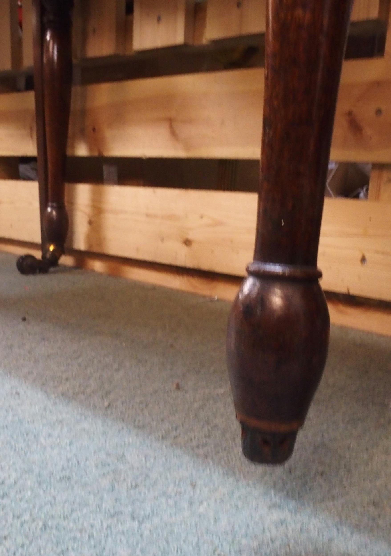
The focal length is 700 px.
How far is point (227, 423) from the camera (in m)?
0.585
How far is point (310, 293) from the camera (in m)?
0.443
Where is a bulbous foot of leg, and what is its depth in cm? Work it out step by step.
Position in the image: (275, 356)
Opposite edges: (265, 462), (285, 266)
Span in the image = √((285 - 265)² + (462 - 266)²) = 197 px
Actual span ≈ 12.5 cm
Distance from the camera = focal length × actual span / span in the image = 700 × 12.5 / 197 = 44.4 cm
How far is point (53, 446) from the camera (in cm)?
55.1
